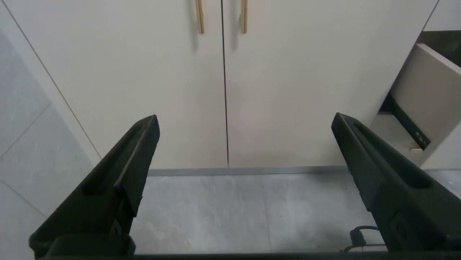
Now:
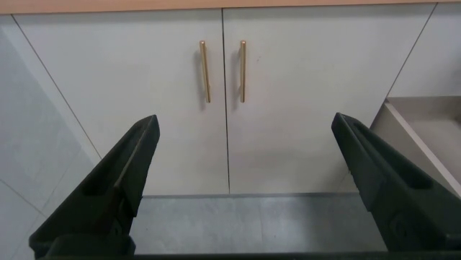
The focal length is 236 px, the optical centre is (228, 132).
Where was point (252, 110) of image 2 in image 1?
[255, 49]
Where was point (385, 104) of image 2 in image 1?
[418, 45]
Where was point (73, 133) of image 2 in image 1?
[41, 84]
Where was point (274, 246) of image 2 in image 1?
[280, 227]
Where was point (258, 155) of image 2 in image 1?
[262, 115]
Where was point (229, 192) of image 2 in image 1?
[228, 166]
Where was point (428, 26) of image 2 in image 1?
out of view
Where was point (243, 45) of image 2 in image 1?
out of view
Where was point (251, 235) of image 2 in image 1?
[254, 214]
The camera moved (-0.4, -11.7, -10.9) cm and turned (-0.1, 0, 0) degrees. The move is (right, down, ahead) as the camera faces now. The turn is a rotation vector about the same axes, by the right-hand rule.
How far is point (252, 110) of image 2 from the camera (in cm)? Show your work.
Match in image 1: (255, 49)
Lens distortion: small
Corrected for the turn = (255, 49) rotated by (0.1, 0, 0) degrees = (255, 49)
Parallax in y = 49 - 110 = -61 px
Pixels from centre = 49 - 132 = -83 px
Depth = (focal length * move down - pixels from centre * move ahead) / parallax = (236 * (-11.7) - (-83) * (-10.9)) / (-61) = (-2761.2 - 904.7) / (-61) = -3665.9 / (-61) = 60.1 cm
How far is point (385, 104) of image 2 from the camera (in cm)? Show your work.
Match in image 1: (418, 45)
Lens distortion: too large to triangulate
Depth by eye ~ 60.2 cm
